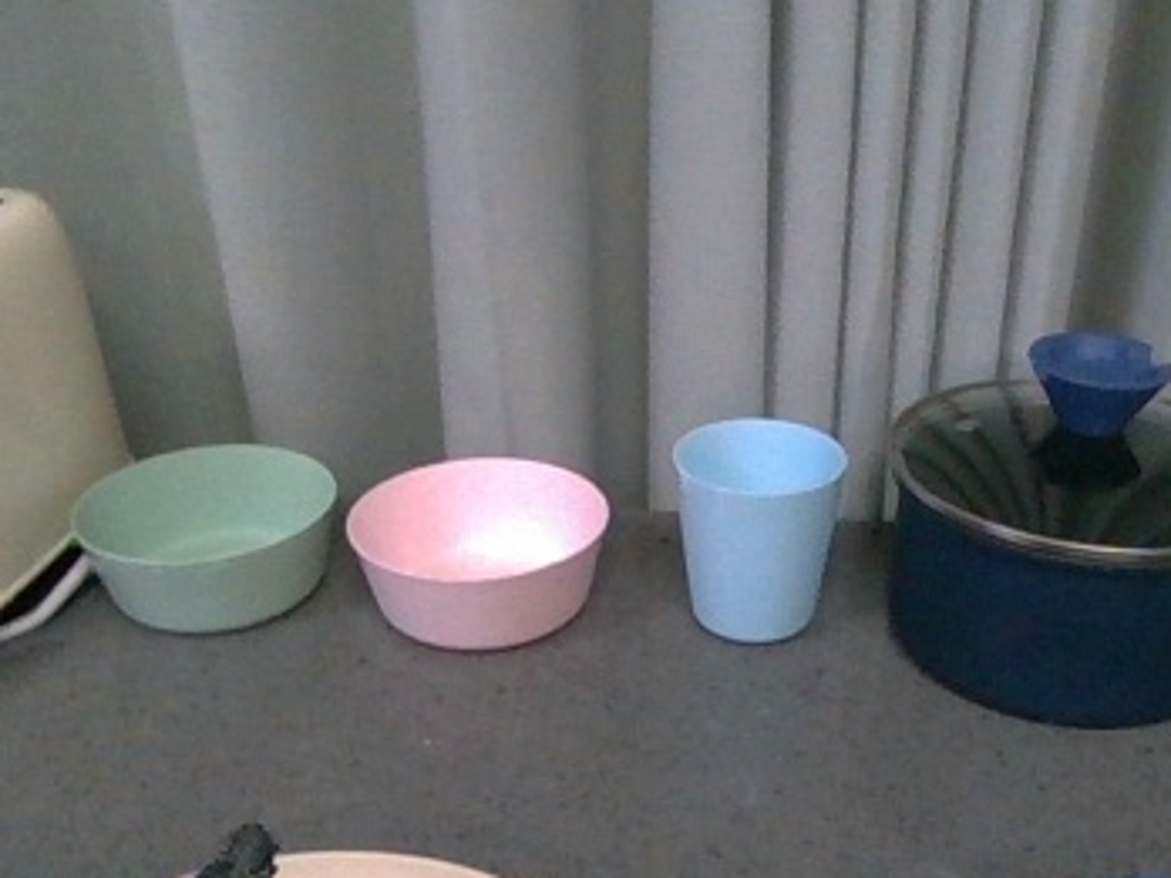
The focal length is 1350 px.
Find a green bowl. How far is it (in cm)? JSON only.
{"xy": [210, 516], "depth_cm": 65.2}
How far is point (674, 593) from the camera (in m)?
0.633
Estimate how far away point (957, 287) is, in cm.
63.2
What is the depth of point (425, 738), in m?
0.535
